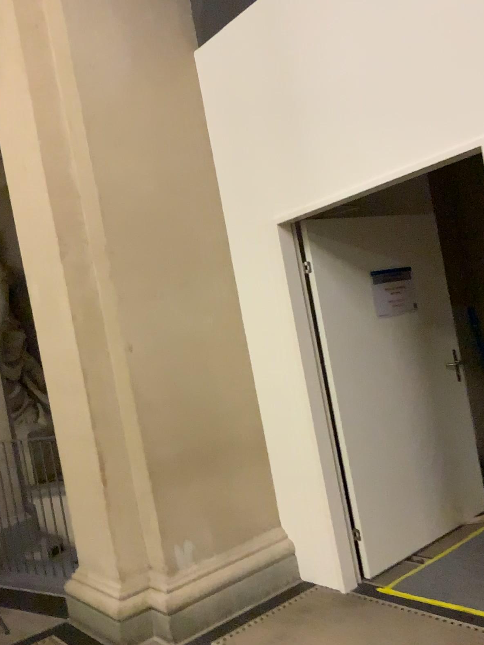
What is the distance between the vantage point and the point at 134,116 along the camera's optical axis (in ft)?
11.7

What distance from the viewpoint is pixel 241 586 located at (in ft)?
11.6

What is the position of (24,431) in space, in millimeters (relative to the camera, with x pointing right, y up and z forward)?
(-1573, -788, 4671)

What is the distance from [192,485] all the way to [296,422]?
67 cm

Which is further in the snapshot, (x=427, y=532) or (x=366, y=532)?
(x=427, y=532)

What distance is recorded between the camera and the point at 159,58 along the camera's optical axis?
3.71m

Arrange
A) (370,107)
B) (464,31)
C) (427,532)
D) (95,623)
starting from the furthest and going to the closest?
(427,532) > (95,623) > (370,107) > (464,31)

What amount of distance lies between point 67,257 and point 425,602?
8.13ft

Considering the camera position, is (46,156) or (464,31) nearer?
(464,31)

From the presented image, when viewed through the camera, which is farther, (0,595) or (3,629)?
(0,595)

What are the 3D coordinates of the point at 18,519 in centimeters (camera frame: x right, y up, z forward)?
(-166, -147, 478)

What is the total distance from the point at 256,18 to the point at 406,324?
78.5 inches

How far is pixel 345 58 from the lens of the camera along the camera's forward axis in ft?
9.75

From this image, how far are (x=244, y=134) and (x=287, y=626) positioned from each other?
2.54 m

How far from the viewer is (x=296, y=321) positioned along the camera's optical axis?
3505mm

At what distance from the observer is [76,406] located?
3.47m

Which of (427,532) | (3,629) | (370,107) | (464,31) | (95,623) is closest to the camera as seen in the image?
(464,31)

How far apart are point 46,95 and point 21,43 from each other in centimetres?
31

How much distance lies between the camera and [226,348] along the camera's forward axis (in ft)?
12.4

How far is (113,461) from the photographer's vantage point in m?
3.41

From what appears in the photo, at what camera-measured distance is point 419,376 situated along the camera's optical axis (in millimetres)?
4149

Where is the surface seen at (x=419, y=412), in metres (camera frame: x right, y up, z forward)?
(1.12, -0.57, 4.10)

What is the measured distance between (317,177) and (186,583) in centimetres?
217
